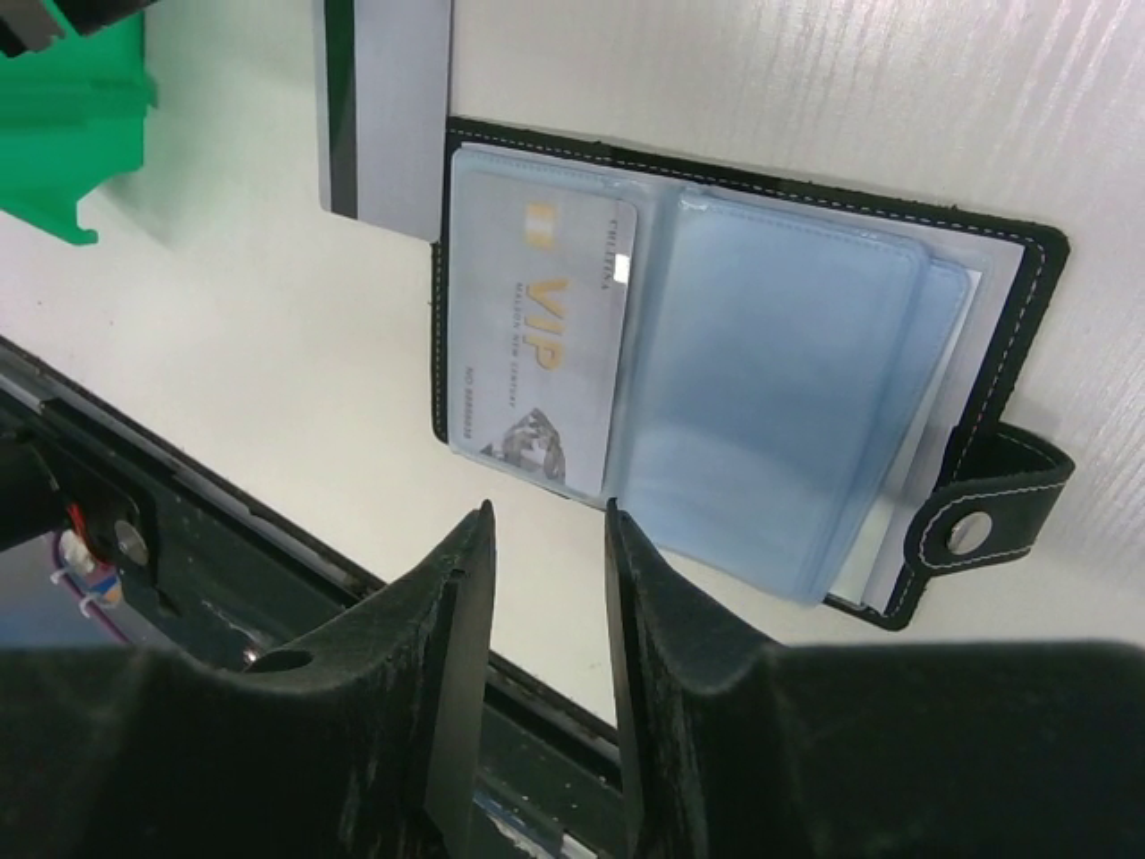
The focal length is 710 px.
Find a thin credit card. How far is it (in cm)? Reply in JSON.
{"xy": [539, 251], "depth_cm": 18.7}
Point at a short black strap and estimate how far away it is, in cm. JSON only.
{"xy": [984, 519], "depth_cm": 13.3}
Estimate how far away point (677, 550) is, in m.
0.195
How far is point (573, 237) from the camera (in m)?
0.180
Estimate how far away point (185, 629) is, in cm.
42.6
